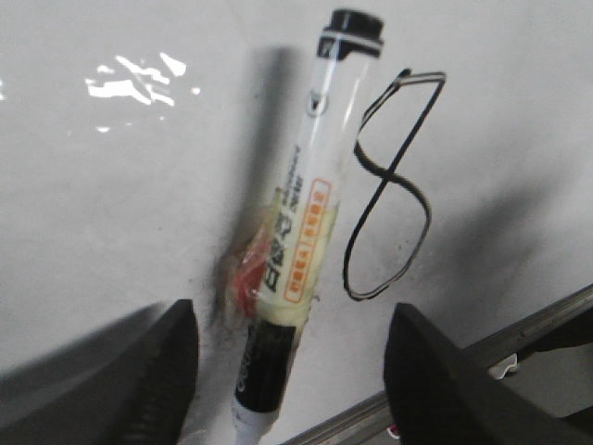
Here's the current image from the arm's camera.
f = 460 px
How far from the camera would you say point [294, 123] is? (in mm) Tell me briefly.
The distance between the lens and point [294, 123] is 137 mm.
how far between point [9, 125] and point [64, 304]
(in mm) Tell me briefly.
A straight line from point [9, 125] to point [64, 304] would be 46 mm long.
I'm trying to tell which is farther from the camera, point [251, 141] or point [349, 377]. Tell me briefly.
Between point [251, 141] and point [349, 377], the one lying at greater depth is point [349, 377].
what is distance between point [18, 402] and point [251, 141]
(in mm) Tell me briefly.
Going straight from point [18, 402] to point [251, 141] covers 90 mm.
